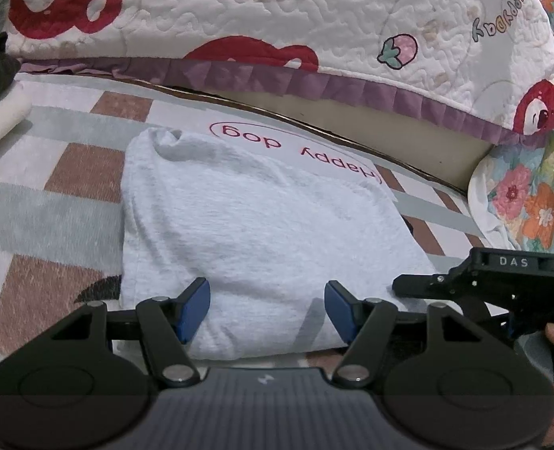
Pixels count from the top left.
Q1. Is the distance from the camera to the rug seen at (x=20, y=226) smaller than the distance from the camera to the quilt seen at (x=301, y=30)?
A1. yes

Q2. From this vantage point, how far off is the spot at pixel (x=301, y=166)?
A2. Roughly 37.3 cm.

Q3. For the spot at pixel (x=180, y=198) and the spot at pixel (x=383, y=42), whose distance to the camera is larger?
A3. The spot at pixel (x=383, y=42), by depth.

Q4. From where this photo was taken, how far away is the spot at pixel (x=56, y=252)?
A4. I'd say 16.0 cm.

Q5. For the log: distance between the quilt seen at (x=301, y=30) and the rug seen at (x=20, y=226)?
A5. approx 40.5 cm

